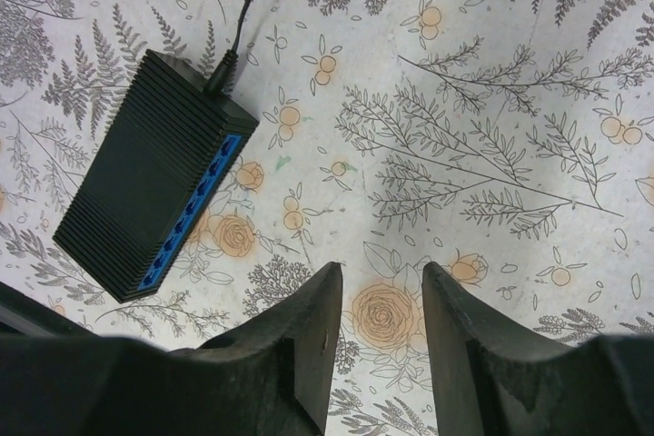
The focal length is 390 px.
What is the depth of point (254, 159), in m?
0.24
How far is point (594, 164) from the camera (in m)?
0.19
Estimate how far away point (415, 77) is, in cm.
20.8
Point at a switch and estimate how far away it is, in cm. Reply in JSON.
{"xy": [149, 173], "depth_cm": 22.6}
